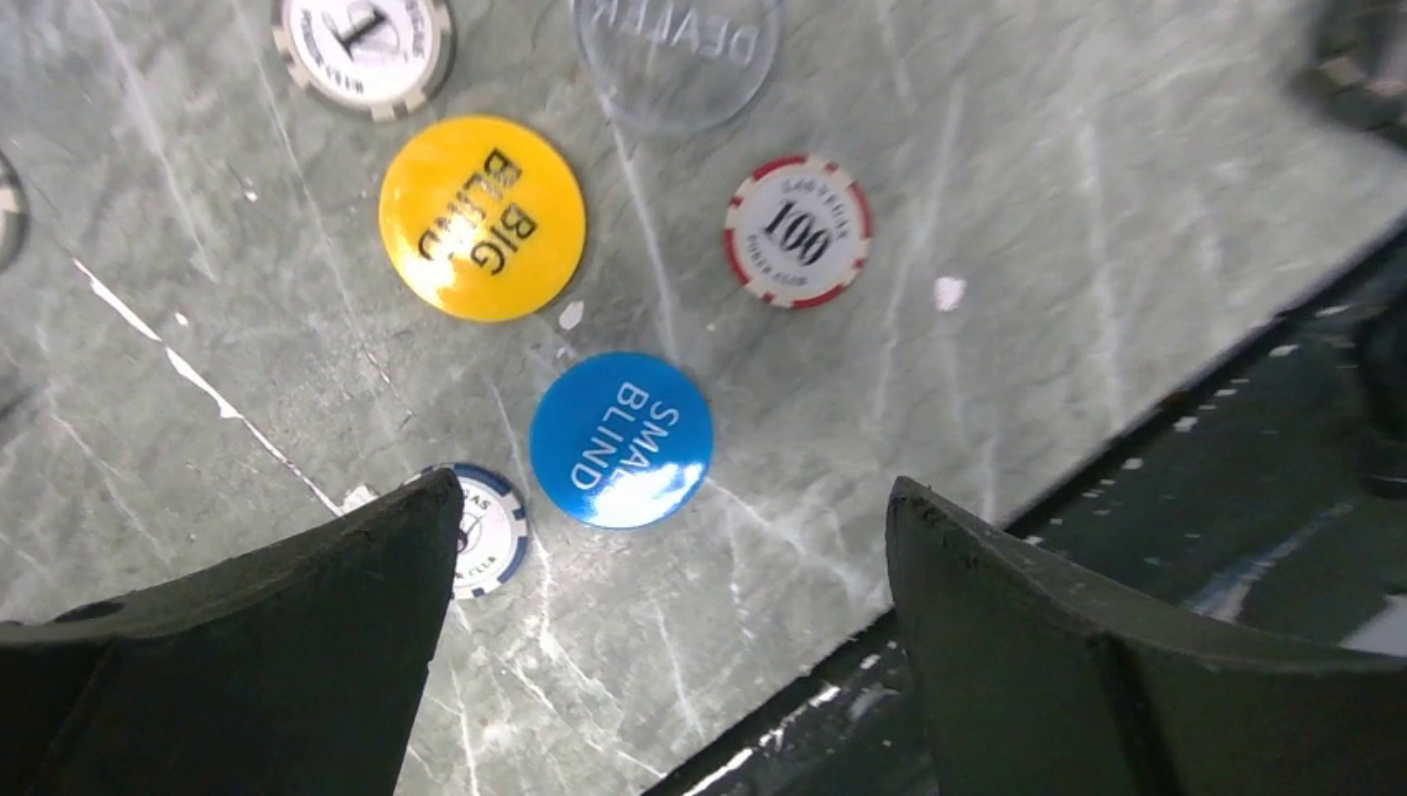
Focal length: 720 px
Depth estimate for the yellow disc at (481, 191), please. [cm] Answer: About 18 cm.
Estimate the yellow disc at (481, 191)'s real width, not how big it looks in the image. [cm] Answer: About 5 cm.
